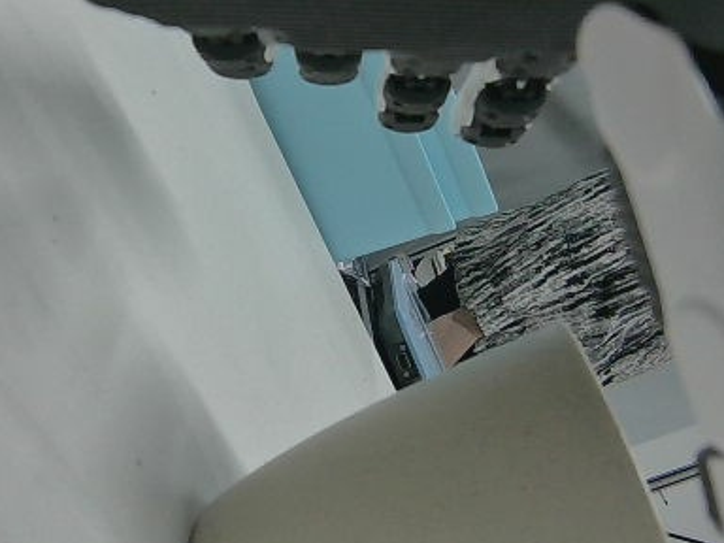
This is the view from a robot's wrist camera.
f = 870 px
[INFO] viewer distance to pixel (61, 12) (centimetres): 28.0
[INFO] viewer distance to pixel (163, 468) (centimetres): 22.4
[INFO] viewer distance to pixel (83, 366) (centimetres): 20.3
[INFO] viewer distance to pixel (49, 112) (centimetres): 24.0
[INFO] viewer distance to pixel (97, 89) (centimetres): 28.4
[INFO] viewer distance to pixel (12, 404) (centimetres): 16.9
